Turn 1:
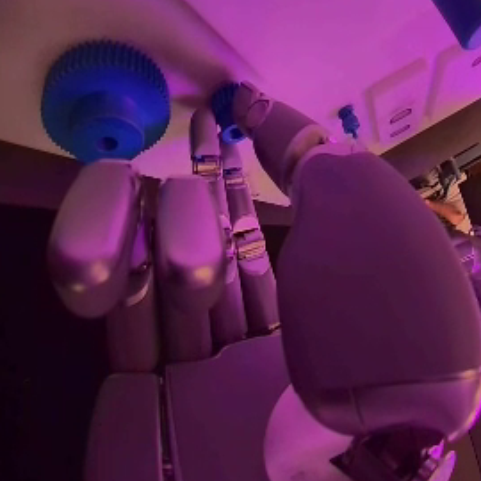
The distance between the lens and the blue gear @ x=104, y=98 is 0.08 m.
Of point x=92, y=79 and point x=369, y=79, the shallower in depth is point x=92, y=79.
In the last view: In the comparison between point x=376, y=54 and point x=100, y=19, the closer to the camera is point x=100, y=19.
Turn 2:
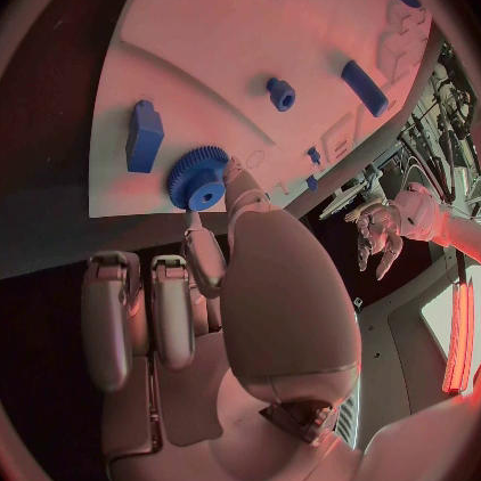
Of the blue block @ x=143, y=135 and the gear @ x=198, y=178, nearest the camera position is the blue block.
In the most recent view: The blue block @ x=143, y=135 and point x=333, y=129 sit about 0.22 m from each other.
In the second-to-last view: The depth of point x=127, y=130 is 0.10 m.
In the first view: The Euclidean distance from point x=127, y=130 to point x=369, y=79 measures 0.15 m.
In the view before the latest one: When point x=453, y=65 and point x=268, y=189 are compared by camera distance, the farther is point x=268, y=189.
